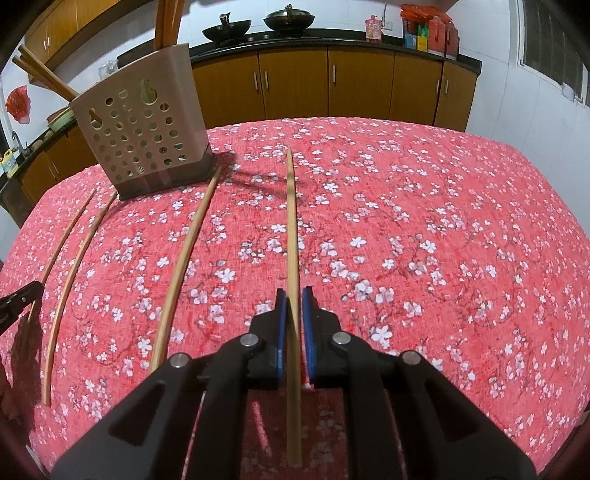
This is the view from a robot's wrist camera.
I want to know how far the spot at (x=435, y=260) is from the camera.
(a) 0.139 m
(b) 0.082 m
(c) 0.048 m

(a)

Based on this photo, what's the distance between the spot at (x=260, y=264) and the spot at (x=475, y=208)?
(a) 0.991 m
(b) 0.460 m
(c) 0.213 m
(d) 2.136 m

(c)

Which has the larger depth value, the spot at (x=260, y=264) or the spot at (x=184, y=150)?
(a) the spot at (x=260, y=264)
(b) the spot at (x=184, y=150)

(b)

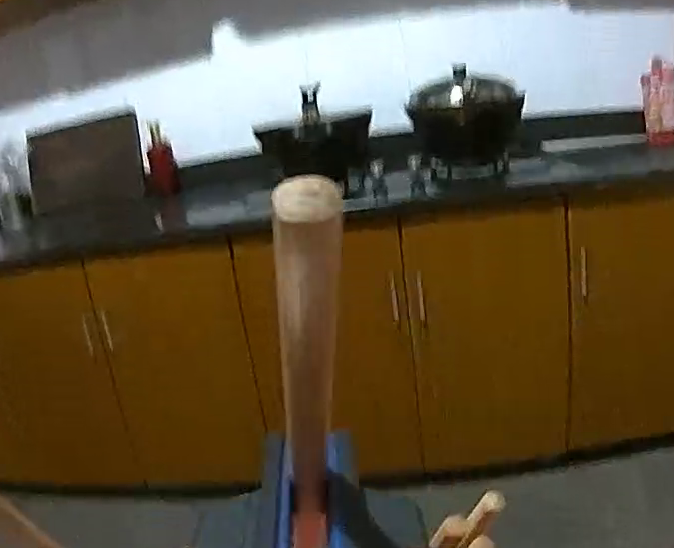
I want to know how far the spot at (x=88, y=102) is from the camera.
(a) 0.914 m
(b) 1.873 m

(b)

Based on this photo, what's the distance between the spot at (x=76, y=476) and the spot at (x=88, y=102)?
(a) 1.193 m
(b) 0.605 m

(a)

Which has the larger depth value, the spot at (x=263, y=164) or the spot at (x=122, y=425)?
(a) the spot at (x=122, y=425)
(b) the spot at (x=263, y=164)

(b)

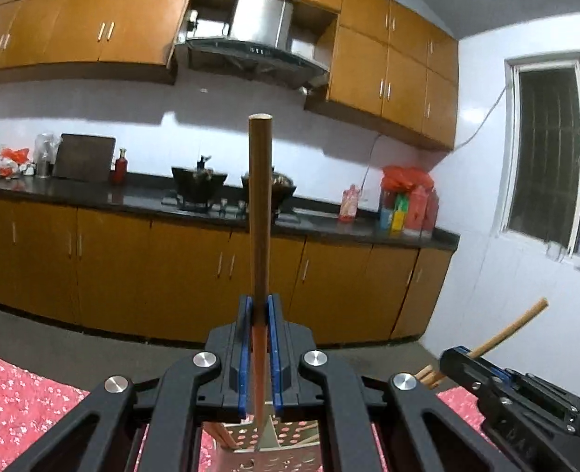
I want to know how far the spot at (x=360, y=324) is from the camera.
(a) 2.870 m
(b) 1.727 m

(b)

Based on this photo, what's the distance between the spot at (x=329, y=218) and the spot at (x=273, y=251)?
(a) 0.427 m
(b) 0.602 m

(b)

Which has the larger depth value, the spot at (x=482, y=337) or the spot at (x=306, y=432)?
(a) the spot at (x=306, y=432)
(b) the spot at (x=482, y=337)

(b)

